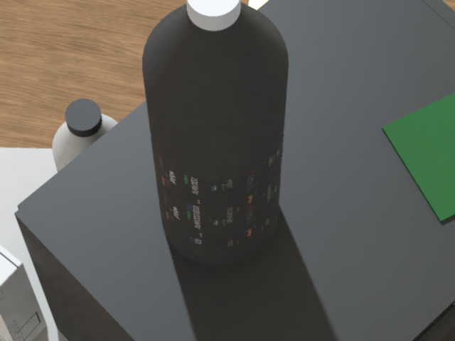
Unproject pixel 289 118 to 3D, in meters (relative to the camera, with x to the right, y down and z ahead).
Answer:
(0.048, -0.040, 1.087)

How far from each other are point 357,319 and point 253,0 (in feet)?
1.345

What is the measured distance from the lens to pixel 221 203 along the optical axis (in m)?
0.929

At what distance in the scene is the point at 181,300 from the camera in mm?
1026

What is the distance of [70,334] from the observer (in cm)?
126.4

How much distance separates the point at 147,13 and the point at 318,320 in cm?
144.1

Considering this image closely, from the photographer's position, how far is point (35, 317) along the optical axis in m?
1.271

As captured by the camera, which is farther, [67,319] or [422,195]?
[67,319]

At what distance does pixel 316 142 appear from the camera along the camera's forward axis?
1078mm

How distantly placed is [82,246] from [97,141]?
8.6 cm

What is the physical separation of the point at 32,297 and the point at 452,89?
16.14 inches

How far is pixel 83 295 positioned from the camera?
1.057 metres

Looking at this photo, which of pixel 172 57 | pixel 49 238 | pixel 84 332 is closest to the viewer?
pixel 172 57

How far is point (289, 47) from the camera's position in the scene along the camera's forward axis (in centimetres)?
111.3

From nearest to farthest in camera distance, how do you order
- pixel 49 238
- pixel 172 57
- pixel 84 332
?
1. pixel 172 57
2. pixel 49 238
3. pixel 84 332

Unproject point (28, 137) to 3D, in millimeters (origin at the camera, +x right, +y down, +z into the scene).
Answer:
(-325, -54, 2300)

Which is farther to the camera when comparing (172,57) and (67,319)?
(67,319)

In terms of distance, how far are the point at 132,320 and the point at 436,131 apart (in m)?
0.273

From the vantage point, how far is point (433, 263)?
1.037 meters

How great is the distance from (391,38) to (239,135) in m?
0.313

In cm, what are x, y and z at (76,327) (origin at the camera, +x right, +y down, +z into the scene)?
(-12.9, 13.5, 120.5)

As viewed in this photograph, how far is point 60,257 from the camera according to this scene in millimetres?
1040
